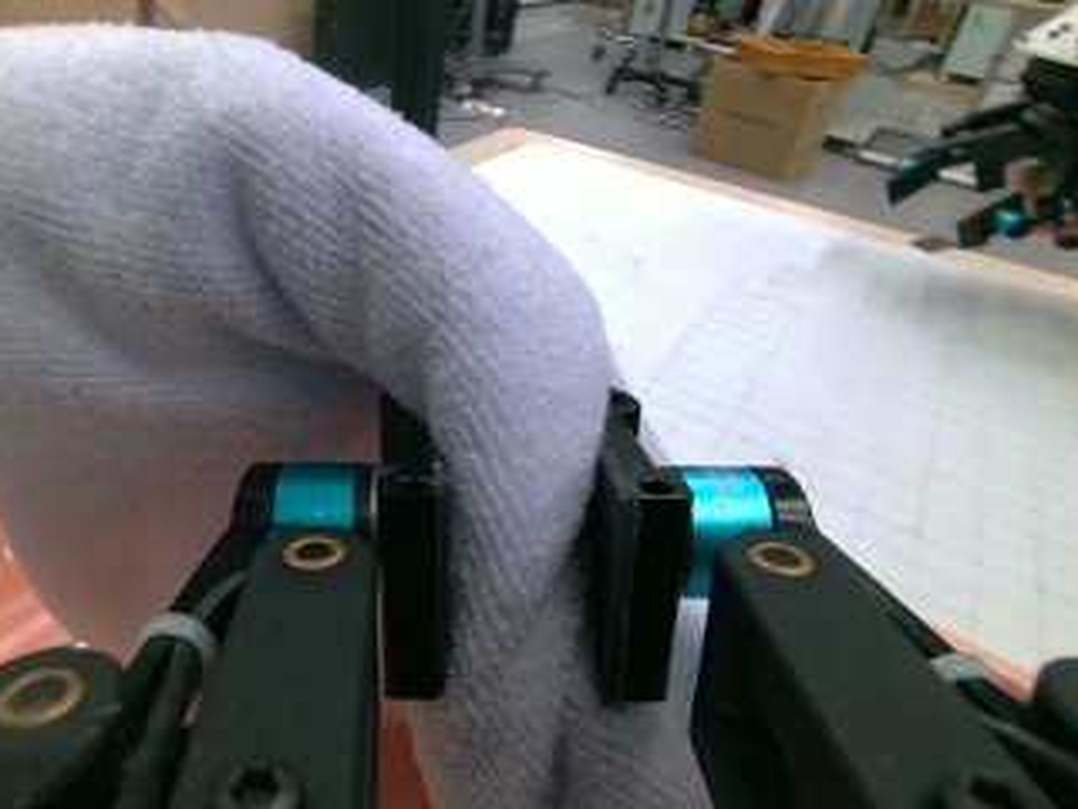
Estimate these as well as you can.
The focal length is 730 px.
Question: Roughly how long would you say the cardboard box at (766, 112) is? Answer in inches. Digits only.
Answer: 17.9

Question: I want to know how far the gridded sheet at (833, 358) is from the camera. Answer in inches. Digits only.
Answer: 17.9

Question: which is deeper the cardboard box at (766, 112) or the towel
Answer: cardboard box

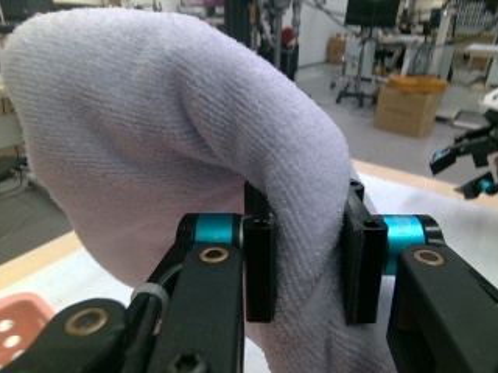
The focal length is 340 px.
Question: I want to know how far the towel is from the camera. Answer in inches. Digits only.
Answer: 3.3

